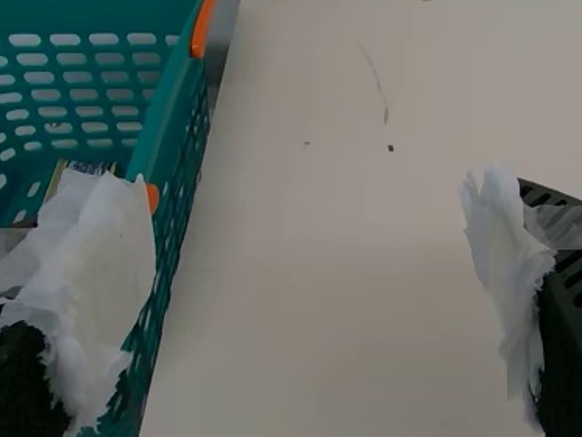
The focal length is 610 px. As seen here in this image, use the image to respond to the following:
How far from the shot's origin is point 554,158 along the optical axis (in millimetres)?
406

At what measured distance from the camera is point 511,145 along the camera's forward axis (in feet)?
1.367

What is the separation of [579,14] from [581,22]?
1.2 centimetres

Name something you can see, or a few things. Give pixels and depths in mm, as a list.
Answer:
- teal basket [180, 180]: 382 mm

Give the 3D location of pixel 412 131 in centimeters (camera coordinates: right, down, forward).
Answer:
(8.9, -6.3, 43.5)

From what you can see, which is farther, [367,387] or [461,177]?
[461,177]

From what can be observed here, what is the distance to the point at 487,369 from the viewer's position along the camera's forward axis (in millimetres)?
315

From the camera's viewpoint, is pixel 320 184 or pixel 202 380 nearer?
pixel 202 380

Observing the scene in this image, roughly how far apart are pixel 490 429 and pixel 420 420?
3.5cm

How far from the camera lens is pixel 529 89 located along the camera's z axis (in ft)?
1.486

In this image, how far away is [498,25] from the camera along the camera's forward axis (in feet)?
1.672

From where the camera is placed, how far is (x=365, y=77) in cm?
47.8

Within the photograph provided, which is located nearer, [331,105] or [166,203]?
[166,203]

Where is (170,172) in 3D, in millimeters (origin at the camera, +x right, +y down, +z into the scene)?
(-69, -27, 362)

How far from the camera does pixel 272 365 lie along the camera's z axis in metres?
0.329

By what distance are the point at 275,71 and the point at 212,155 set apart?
0.103 m

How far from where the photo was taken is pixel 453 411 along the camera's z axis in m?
0.303

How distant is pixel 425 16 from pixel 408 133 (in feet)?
0.505
